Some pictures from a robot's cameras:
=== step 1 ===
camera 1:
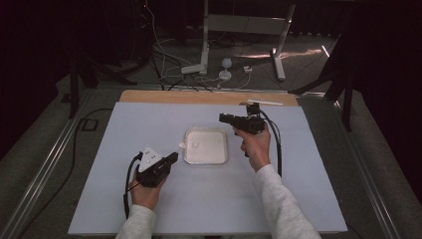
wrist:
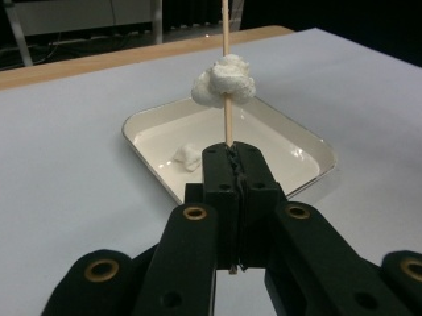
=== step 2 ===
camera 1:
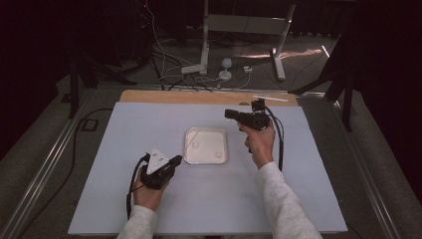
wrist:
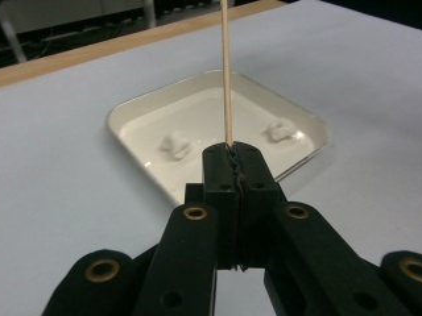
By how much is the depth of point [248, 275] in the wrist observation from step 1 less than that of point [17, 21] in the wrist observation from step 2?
1.159 meters.
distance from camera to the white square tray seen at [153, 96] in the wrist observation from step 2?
0.277 meters.
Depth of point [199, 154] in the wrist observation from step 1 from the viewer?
0.253 meters.
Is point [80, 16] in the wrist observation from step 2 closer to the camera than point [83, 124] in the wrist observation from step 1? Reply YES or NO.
NO.
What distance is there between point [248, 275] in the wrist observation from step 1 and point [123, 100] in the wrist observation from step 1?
0.231 meters.
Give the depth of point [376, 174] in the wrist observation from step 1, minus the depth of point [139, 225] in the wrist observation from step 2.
0.073 meters.
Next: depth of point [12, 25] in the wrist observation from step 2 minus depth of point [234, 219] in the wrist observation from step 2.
1.259 meters.
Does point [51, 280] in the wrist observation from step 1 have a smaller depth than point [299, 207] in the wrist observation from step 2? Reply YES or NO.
NO.
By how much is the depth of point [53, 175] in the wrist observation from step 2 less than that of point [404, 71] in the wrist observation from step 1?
0.231 meters.
